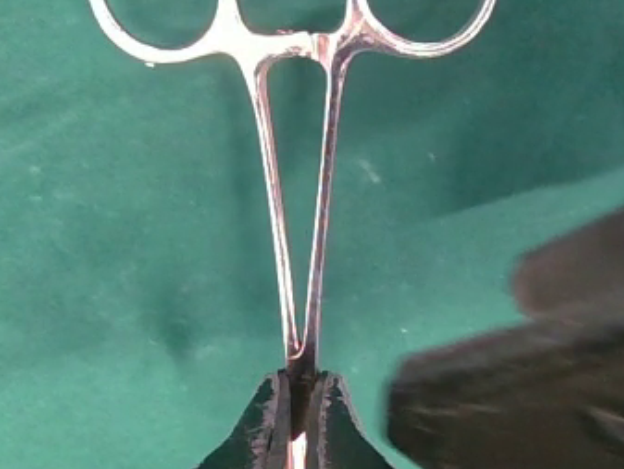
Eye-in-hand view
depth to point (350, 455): 9.6 cm
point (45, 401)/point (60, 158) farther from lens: point (45, 401)
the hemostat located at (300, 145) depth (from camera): 14.6 cm
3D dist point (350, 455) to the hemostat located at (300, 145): 6.9 cm
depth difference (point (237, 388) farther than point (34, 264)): 2.3 cm
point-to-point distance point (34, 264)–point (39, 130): 2.9 cm
